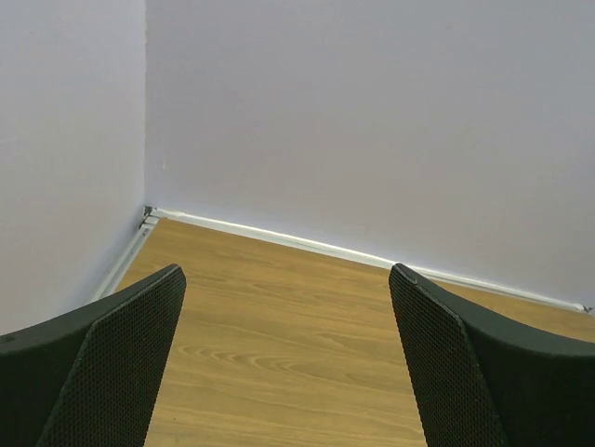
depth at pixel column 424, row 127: 721 mm
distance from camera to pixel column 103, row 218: 636 mm
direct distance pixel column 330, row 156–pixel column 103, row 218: 448 mm
